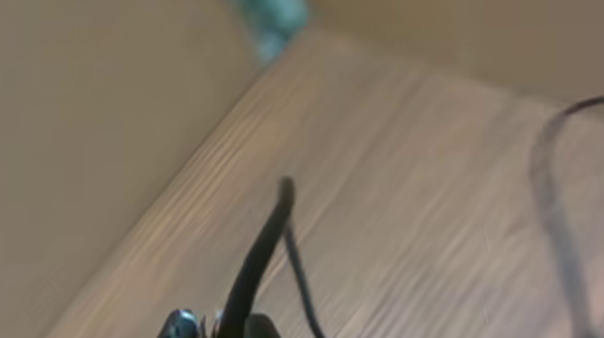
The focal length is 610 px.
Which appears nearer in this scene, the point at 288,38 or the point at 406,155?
the point at 406,155

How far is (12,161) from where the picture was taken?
500 millimetres

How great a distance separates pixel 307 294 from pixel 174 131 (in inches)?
8.84

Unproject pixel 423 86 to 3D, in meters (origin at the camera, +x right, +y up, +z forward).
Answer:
(0.115, 0.079, 0.591)

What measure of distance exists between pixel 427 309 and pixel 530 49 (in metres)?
0.220

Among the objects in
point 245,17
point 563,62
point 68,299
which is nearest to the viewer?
point 563,62

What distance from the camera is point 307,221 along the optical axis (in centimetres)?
55.8

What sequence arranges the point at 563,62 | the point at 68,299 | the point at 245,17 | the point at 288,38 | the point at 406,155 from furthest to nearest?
the point at 288,38, the point at 245,17, the point at 68,299, the point at 406,155, the point at 563,62

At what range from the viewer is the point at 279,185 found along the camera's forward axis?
589mm

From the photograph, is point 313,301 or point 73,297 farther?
point 73,297

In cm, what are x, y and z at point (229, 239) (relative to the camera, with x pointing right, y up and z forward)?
(-7.0, -6.7, 57.7)

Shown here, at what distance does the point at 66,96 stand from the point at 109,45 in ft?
0.198

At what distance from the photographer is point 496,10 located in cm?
48.1

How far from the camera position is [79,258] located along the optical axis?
0.593 meters

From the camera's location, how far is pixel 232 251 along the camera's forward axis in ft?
1.871

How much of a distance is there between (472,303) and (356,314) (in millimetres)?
88

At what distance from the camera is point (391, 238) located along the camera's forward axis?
0.522m

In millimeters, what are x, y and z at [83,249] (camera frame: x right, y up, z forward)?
(-218, -80, 591)

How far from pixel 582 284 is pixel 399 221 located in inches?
5.56

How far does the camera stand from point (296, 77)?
2.154ft

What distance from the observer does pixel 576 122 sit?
518mm

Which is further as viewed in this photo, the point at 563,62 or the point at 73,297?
the point at 73,297

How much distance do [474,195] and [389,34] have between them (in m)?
0.186
